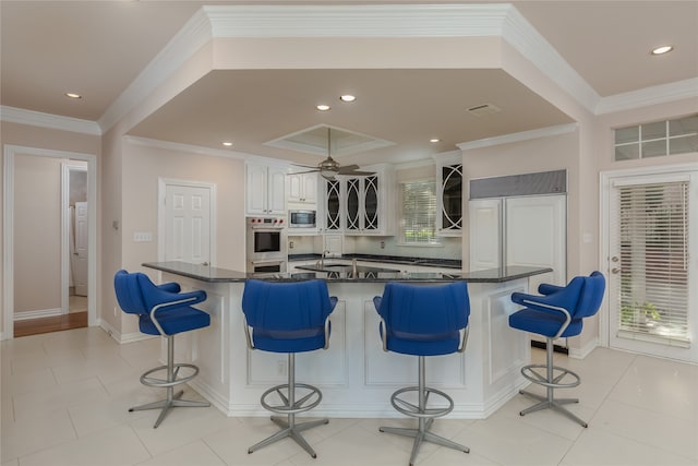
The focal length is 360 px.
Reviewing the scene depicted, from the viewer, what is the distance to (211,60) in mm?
2453

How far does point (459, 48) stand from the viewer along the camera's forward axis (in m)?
2.44

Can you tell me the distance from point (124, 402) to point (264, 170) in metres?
3.65

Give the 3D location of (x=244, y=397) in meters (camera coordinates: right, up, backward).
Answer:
(-0.76, -1.20, -2.62)

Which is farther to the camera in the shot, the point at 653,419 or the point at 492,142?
the point at 492,142

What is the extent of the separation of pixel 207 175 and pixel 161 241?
109 cm

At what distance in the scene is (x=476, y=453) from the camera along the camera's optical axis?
85.1 inches

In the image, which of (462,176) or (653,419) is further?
(462,176)

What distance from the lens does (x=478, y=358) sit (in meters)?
2.59

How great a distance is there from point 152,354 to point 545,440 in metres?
3.75

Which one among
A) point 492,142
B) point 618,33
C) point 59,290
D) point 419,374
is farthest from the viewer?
point 59,290

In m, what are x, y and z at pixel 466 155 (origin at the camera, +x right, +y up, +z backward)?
(1.52, 1.01, -4.68)

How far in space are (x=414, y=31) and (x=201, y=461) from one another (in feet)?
9.90

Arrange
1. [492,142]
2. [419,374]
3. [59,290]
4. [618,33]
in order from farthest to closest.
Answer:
[59,290] > [492,142] > [618,33] > [419,374]

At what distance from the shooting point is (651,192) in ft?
12.3

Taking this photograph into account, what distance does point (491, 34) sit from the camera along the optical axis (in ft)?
7.97

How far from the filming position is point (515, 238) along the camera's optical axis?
4184mm

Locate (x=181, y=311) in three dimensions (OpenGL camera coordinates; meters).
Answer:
(-1.27, -0.60, -2.73)

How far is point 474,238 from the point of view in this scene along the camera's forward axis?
15.0 feet

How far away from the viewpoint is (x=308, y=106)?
10.5 ft

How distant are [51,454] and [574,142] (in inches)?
197

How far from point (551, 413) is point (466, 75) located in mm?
2532
